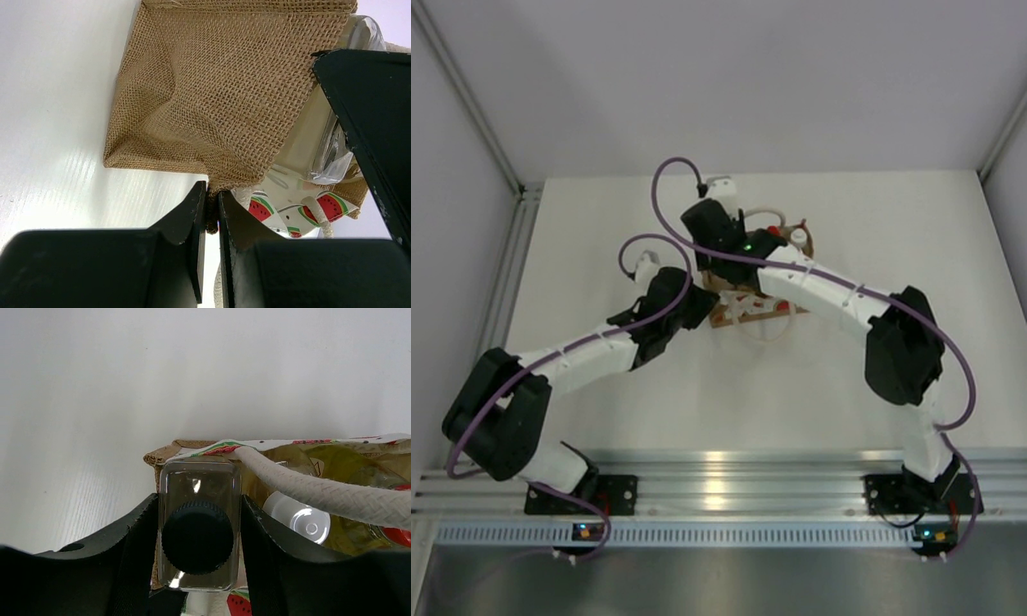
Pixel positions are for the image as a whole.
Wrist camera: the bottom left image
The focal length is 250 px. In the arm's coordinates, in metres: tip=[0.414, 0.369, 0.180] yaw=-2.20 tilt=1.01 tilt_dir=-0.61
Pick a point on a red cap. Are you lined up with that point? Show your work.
Red cap: at (395, 536)
Where the gripper would land if it went straight down: (199, 498)
Gap right in the picture ≈ 0.088 m
Gap up in the picture ≈ -0.016 m
Picture right, in the arm's axes = (cos(yaw), sin(yaw)) = (cos(-2.20), sin(-2.20)) = (-0.589, -0.808)
Picture up, in the arm's axes = (-sin(yaw), cos(yaw)) = (0.808, -0.589)
Move = gap right * picture right + gap up * picture up = 0.088 * (-0.589, -0.808) + (-0.016) * (0.808, -0.589) = (-0.065, -0.062) m
Goal = tip + move = (0.414, 0.369) + (-0.065, -0.062) = (0.349, 0.307) m
Distance to move = sqrt((-0.065)^2 + (-0.062)^2) = 0.090 m
Lined up (within 0.02 m)? 0.090 >= 0.02, so no
